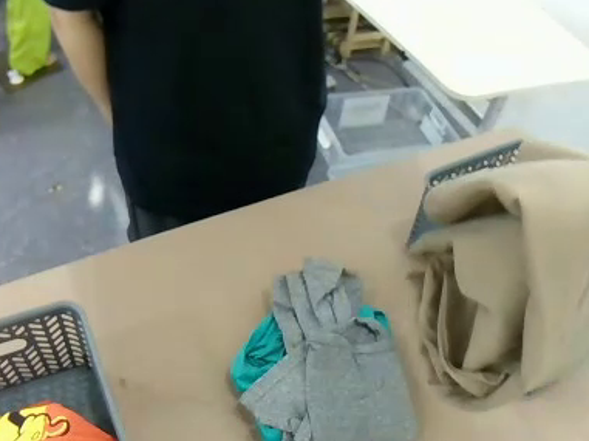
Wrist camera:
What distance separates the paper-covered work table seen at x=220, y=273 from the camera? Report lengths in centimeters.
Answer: The paper-covered work table seen at x=220, y=273 sits about 71 centimeters away.
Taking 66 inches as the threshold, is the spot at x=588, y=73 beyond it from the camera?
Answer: No
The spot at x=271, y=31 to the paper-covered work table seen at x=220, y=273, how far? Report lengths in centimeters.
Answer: That's roughly 32 centimeters.
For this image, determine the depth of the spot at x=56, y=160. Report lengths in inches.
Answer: It's 77 inches away.
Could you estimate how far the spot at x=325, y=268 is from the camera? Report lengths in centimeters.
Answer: 66 centimeters.
